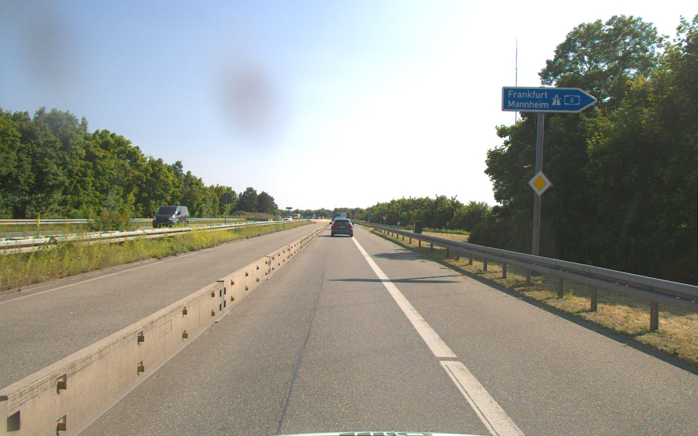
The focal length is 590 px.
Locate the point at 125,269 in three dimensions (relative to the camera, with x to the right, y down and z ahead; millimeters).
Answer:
(-6697, 1530, 17126)

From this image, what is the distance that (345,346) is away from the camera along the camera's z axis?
23.8ft

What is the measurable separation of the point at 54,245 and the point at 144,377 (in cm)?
1139

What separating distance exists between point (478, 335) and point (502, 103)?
12269 millimetres

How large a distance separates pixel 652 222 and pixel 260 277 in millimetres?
19190

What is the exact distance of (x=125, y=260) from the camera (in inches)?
705

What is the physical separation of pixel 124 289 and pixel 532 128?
26.1 meters

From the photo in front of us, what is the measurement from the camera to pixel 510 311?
398 inches

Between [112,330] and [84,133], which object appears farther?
[84,133]

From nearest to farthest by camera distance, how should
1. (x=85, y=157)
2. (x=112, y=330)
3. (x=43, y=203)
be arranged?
(x=112, y=330), (x=43, y=203), (x=85, y=157)

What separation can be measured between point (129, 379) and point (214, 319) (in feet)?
11.0

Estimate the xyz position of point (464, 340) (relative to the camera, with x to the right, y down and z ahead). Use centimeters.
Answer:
(144, 157, 769)

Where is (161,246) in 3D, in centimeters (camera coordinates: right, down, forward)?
(-711, 114, 2166)

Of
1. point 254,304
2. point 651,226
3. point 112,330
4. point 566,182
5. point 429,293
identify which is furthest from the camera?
point 566,182

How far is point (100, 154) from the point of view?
56684 millimetres

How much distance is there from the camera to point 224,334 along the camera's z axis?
790cm

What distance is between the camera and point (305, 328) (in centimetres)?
839

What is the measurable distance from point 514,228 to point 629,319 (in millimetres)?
20778

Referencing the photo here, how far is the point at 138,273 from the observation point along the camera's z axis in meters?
16.0

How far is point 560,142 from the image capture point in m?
28.9

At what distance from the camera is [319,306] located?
1053cm

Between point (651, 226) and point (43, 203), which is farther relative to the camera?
point (43, 203)

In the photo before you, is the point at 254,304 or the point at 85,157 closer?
the point at 254,304
